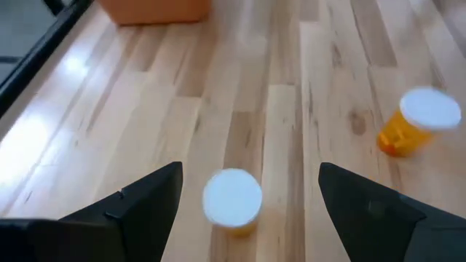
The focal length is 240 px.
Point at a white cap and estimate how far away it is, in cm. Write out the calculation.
Position in the image: (231, 197)
Opposite edges: (203, 198), (261, 198)
Apparent size = 261 - 203 = 58 px
Physical size ~ 4.3 cm
Distance from the camera = focal length * physical size / apparent size = 240 * 4.3 / 58 = 17.8 cm
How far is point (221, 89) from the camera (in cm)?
31.8
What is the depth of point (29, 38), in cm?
184.3
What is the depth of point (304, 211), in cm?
22.9
